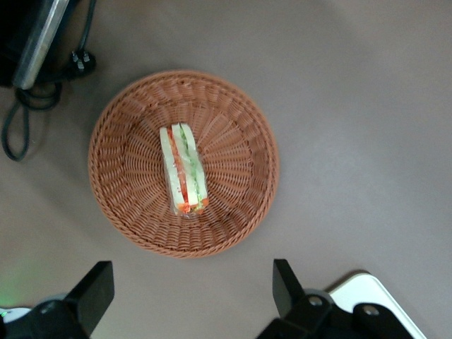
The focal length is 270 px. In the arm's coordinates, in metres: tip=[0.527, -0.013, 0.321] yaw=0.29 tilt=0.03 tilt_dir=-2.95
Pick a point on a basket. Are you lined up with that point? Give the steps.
Basket: pixel (240, 162)
Where the gripper would land: (225, 174)
Offset right in the image ≈ 0.025 m
Offset up in the image ≈ 0.020 m
Image right, in the arm's axes = (cos(yaw), sin(yaw)) = (cos(0.29), sin(0.29)) = (0.958, 0.286)
Image up, in the arm's axes = (-sin(yaw), cos(yaw)) = (-0.286, 0.958)
Move = offset right × image right + offset up × image up = 0.025 × (0.958, 0.286) + 0.020 × (-0.286, 0.958) = (0.018, 0.026) m
Target = tip + move = (0.527, -0.013) + (0.018, 0.026) = (0.545, 0.013) m
Distance to move = √(0.018² + 0.026²) = 0.032 m
Lined up (within 0.02 m)? 0.032 ≥ 0.02, so no
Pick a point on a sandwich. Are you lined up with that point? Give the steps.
Sandwich: pixel (184, 173)
Where the gripper would land: (225, 174)
Offset right in the image ≈ -0.059 m
Offset up in the image ≈ 0.012 m
Image right, in the arm's axes = (cos(yaw), sin(yaw)) = (cos(0.29), sin(0.29)) = (0.958, 0.286)
Image up, in the arm's axes = (-sin(yaw), cos(yaw)) = (-0.286, 0.958)
Move = offset right × image right + offset up × image up = -0.059 × (0.958, 0.286) + 0.012 × (-0.286, 0.958) = (-0.060, -0.005) m
Target = tip + move = (0.527, -0.013) + (-0.060, -0.005) = (0.467, -0.018) m
Distance to move = √((-0.060)² + (-0.005)²) = 0.060 m
Lined up (within 0.02 m)? 0.060 ≥ 0.02, so no
